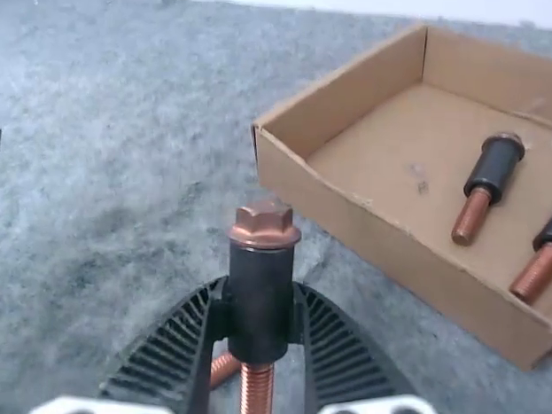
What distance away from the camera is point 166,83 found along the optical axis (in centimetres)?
32.5

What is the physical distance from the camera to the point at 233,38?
14.69 inches

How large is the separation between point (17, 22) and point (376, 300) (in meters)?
0.52

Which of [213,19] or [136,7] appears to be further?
[136,7]

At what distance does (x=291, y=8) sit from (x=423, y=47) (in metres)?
0.20

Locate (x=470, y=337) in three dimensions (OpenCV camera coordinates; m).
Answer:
(0.077, 0.051, 0.157)

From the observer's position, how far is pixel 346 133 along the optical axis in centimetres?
24.8

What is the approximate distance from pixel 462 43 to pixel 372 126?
0.246 ft

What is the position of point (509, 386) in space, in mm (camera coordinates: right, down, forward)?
(85, 66, 144)

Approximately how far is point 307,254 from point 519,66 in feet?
0.55

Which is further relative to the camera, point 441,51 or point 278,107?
point 441,51

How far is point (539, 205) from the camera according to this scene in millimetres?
195

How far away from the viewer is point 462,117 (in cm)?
24.9

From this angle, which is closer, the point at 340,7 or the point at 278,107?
the point at 278,107

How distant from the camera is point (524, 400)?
14.0 centimetres

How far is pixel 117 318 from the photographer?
17.9 centimetres

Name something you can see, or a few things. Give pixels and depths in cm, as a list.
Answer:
- cardboard box (371, 229): 16.1 cm
- sleeved bolt (260, 260): 9.9 cm

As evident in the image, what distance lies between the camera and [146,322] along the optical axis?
177 mm
